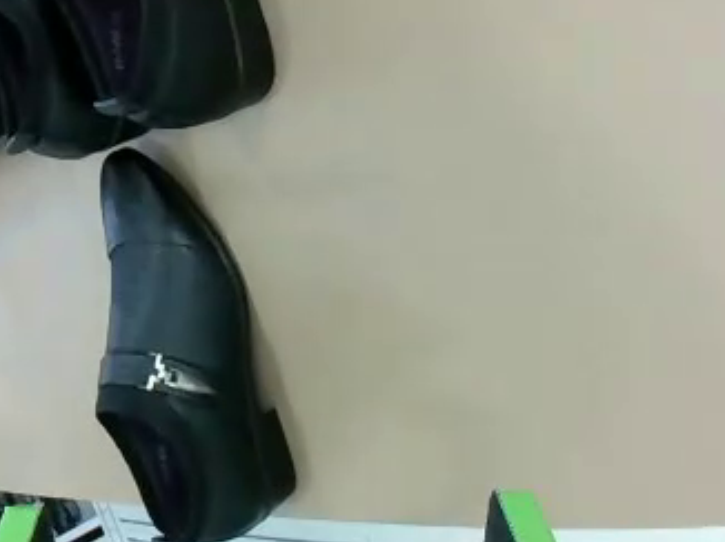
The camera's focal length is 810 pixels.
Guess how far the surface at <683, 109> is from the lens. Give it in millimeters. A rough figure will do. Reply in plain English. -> Around 327 millimetres.
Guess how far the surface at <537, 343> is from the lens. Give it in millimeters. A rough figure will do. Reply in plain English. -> Around 408 millimetres.
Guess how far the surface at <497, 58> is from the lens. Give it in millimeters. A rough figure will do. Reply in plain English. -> Around 375 millimetres.
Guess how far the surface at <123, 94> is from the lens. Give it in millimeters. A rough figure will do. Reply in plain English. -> Around 405 millimetres.
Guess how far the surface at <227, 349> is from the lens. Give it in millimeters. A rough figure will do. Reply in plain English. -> Around 505 millimetres.
